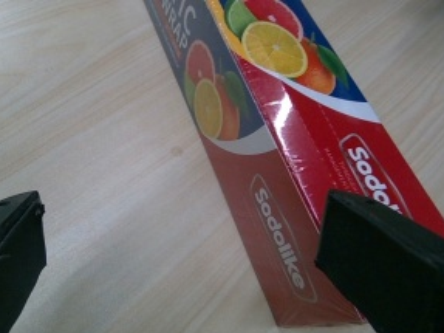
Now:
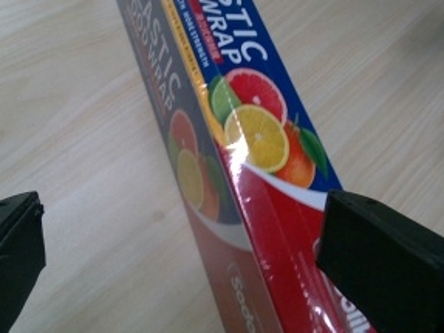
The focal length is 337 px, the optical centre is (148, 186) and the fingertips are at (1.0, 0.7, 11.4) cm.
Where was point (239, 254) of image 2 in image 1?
[262, 161]
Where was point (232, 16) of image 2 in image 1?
out of view
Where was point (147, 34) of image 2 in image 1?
out of view
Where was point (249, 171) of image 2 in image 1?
[269, 75]
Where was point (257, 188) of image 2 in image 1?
[278, 90]
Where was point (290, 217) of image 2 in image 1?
[313, 117]
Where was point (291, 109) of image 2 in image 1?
[307, 28]
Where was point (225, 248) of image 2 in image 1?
[247, 163]
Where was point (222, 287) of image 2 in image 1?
[244, 210]
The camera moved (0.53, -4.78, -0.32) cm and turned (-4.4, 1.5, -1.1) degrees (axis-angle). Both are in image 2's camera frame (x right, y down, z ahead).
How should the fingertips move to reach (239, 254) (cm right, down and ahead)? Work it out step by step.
Match in image 1: (262, 161)
Lens distortion: small
With the camera's turn undone = (262, 161) rotated by (4.4, -1.5, 1.1) degrees = (254, 137)
Disparity in y = 137 - 254 = -117 px
Pixels from centre = 137 - 186 = -49 px
Depth = (focal length * move down - pixels from centre * move ahead) / disparity = (337 * (-4.78) - (-49) * (-0.32)) / (-117) = (-1610.86 - 15.68) / (-117) = -1626.54 / (-117) = 13.9 cm
Right of the camera = (x - centre x) * depth / focal length = (239 - 148) * 13.9 / 337 = 3.8 cm
Down from the camera = (y - centre y) * depth / focal length = (254 - 186) * 13.9 / 337 = 2.8 cm
Offset = (right, down, depth) - fingertips = (3.8, 2.8, 13.9) - (1.0, 0.7, 11.4) = (2.8, 2.1, 2.5) cm
Between the fingers? no
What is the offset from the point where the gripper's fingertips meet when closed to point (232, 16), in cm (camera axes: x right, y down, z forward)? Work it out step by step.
Match in image 1: out of view, so can't triangulate
Estimated depth: about 16.4 cm
Right of the camera = (x - centre x) * depth / focal length = (232 - 148) * 16.4 / 337 = 4.1 cm
Down from the camera = (y - centre y) * depth / focal length = (16 - 186) * 16.4 / 337 = -8.3 cm
Offset = (right, down, depth) - fingertips = (4.1, -8.3, 16.4) - (1.0, 0.7, 11.4) = (3.1, -9.0, 5.0) cm
Between the fingers? no
